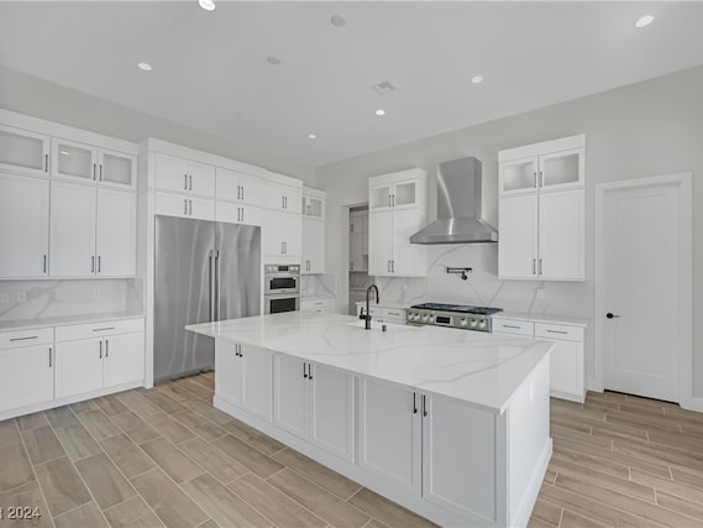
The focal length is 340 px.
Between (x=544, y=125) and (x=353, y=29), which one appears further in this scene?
(x=544, y=125)

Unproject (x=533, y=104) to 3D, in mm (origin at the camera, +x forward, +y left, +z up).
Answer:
(3861, -2124, 1857)

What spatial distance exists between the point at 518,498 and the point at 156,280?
12.9 feet

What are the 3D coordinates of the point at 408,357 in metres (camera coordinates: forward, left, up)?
(1.96, -0.34, -0.55)

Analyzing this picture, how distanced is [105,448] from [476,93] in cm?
466

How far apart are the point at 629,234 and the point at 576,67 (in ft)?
5.87

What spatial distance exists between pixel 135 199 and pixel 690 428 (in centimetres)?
591

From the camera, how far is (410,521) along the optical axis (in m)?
1.78

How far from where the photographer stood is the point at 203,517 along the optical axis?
1876 mm

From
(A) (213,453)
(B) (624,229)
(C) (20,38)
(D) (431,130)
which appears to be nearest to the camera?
(A) (213,453)

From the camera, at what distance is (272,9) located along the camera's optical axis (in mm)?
2487

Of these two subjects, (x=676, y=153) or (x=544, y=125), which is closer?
(x=676, y=153)

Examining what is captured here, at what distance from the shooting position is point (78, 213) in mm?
3632

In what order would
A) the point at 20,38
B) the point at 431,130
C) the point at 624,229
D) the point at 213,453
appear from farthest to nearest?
the point at 431,130 → the point at 624,229 → the point at 20,38 → the point at 213,453

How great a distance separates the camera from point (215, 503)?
1986 mm

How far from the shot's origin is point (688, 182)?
3117 millimetres

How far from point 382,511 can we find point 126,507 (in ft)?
4.73

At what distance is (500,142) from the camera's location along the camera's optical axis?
4.28 m

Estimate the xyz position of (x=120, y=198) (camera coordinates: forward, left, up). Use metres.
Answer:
(3.92, 2.58, 0.73)

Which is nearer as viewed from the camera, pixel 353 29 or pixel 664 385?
pixel 353 29

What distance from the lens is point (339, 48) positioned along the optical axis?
2910 millimetres

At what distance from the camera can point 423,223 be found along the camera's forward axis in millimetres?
4849

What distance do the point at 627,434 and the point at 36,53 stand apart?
603 centimetres
